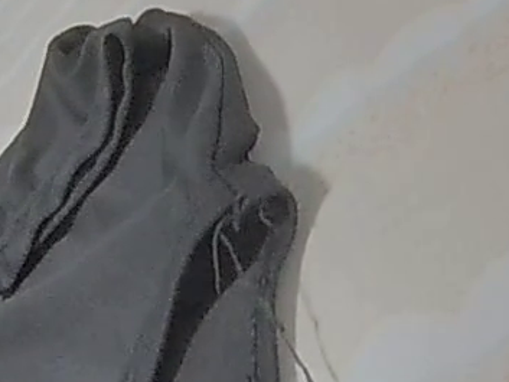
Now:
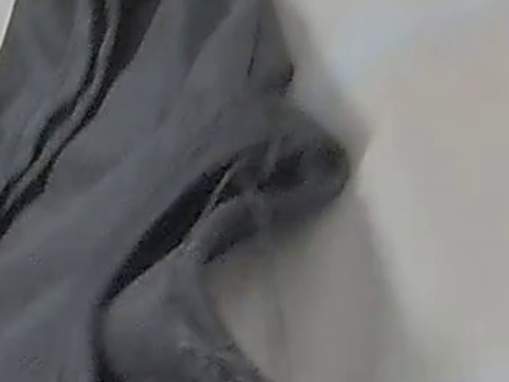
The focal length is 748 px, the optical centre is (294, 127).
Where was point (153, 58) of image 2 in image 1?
[160, 121]
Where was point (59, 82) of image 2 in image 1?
[84, 139]
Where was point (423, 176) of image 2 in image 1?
[361, 210]
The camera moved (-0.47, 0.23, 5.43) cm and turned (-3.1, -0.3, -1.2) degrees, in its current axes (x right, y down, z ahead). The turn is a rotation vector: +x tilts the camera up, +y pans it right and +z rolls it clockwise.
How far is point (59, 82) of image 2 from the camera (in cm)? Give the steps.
Match in image 1: (84, 139)
Lens distortion: too large to triangulate
Depth by eye ≈ 21.5 cm
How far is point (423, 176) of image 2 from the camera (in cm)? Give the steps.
Match in image 1: (361, 210)
Lens distortion: small
Corrected for the turn = (361, 210) rotated by (3.1, 0.3, 1.2) degrees = (363, 171)
Parallax in x = 363 − 423 = -60 px
Pixels from centre = 363 − 294 = 69 px
Depth = (focal length × move right − pixels from centre × move ahead) ÷ parallax = (748 × (-0.47) − 69 × 5.43) ÷ (-60) = (-351.56 − 374.67) ÷ (-60) = -726.23 ÷ (-60) = 12.1 cm
